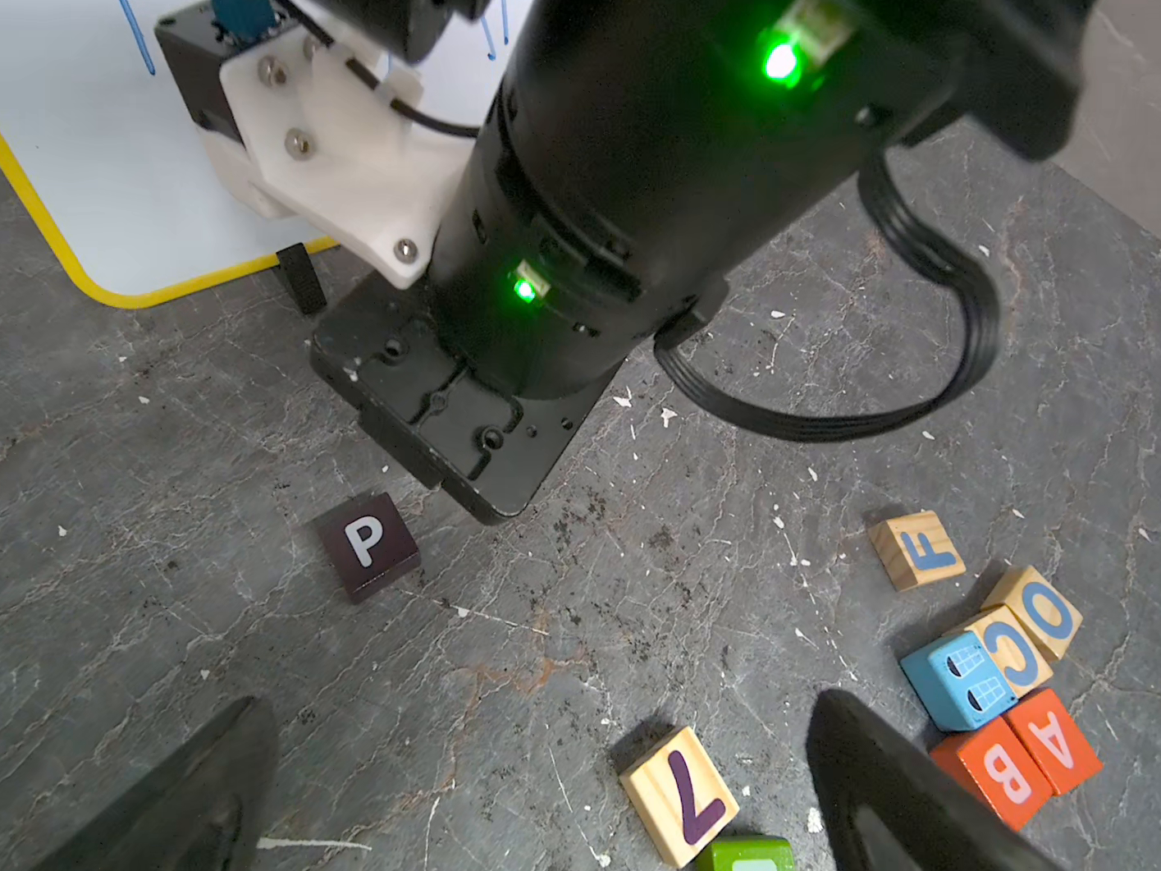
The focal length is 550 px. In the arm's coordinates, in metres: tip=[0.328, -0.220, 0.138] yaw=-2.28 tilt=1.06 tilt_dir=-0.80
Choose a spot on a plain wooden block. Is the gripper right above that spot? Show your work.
Plain wooden block: pixel (1049, 620)
Going straight down, the gripper lands at: (489, 774)
Gap right in the picture ≈ 0.254 m
Gap up in the picture ≈ 0.057 m
Picture right, in the arm's axes = (cos(yaw), sin(yaw)) = (cos(-2.28), sin(-2.28)) = (-0.651, -0.759)
Picture up, in the arm's axes = (-sin(yaw), cos(yaw)) = (0.759, -0.651)
Move = gap right × picture right + gap up × picture up = 0.254 × (-0.651, -0.759) + 0.057 × (0.759, -0.651) = (-0.122, -0.230) m
Target = tip + move = (0.328, -0.220) + (-0.122, -0.230) = (0.206, -0.450) m
Length of the move = √((-0.122)² + (-0.230)²) = 0.260 m
Lined up (within 0.02 m)? 0.260 ≥ 0.02, so no
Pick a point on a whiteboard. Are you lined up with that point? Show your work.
Whiteboard: pixel (43, 48)
Going straight down, the gripper lands at: (489, 774)
Gap right in the picture ≈ -0.174 m
Gap up in the picture ≈ 0.197 m
Picture right, in the arm's axes = (cos(yaw), sin(yaw)) = (cos(-2.28), sin(-2.28)) = (-0.651, -0.759)
Picture up, in the arm's axes = (-sin(yaw), cos(yaw)) = (0.759, -0.651)
Move = gap right × picture right + gap up × picture up = -0.174 × (-0.651, -0.759) + 0.197 × (0.759, -0.651) = (0.263, 0.004) m
Target = tip + move = (0.328, -0.220) + (0.263, 0.004) = (0.591, -0.216) m
Length of the move = √(0.263² + 0.004²) = 0.263 m
Lined up (within 0.02 m)? 0.263 ≥ 0.02, so no
